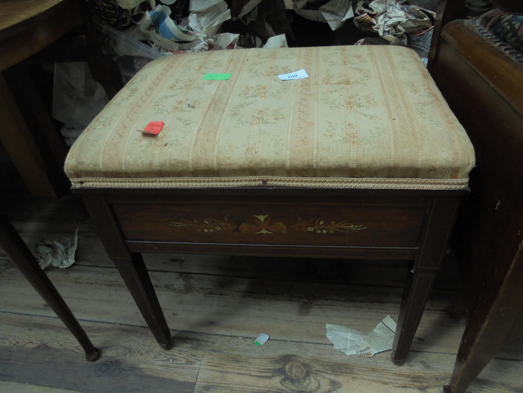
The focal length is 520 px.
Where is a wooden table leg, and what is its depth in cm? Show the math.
Position in the image: (424, 273)
Edges: (396, 363), (448, 198)
Size in pixels = √((448 - 396)² + (363 - 198)²) = 173 px
Physical size ≈ 25.1 cm
Depth = focal length × physical size / size in pixels = 520 × 25.1 / 173 = 75.4 cm
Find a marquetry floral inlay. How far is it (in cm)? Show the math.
Position in the image: (267, 225)
Edges: (169, 223), (365, 227)
Size in pixels = √((365 - 169)² + (227 - 223)²) = 196 px
Physical size ≈ 28.1 cm
Depth = focal length × physical size / size in pixels = 520 × 28.1 / 196 = 74.6 cm
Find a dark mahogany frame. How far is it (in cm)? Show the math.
Position in the image: (279, 201)
Edges: (97, 227), (445, 242)
Size in pixels = √((445 - 97)² + (242 - 227)²) = 348 px
Physical size ≈ 50.0 cm
Depth = focal length × physical size / size in pixels = 520 × 50.0 / 348 = 74.7 cm
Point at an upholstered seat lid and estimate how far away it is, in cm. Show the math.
Position in the image: (278, 124)
Edges: (84, 130), (454, 121)
Size in pixels = √((454 - 84)² + (130 - 121)²) = 370 px
Physical size ≈ 50.6 cm
Depth = focal length × physical size / size in pixels = 520 × 50.6 / 370 = 71.1 cm
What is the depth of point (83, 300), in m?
1.11
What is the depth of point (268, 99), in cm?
76.5
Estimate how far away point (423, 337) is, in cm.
97.5
